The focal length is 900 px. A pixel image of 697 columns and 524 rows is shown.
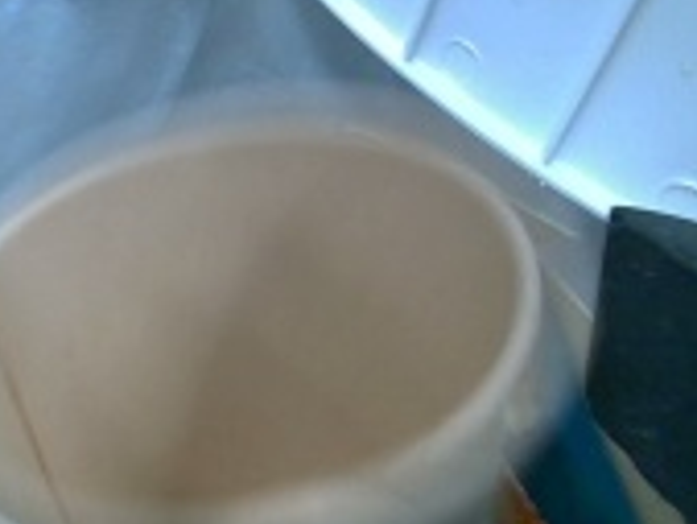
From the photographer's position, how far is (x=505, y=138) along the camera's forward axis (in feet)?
0.56

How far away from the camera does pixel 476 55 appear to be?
16.9 centimetres

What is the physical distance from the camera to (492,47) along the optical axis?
0.546 ft

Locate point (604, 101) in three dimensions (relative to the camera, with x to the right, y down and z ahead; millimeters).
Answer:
(42, -27, 159)

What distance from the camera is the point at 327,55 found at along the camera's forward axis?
0.654 feet

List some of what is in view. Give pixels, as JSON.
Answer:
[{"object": "blurred cup", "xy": [220, 299]}]

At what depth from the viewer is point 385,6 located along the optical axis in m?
0.18

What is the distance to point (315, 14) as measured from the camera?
0.639 ft

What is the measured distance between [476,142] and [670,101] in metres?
0.04

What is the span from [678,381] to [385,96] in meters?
0.12

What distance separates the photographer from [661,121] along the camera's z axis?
0.15 metres

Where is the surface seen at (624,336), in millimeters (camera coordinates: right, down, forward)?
(24, 7, 88)

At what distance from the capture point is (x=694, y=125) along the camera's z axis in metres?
0.15
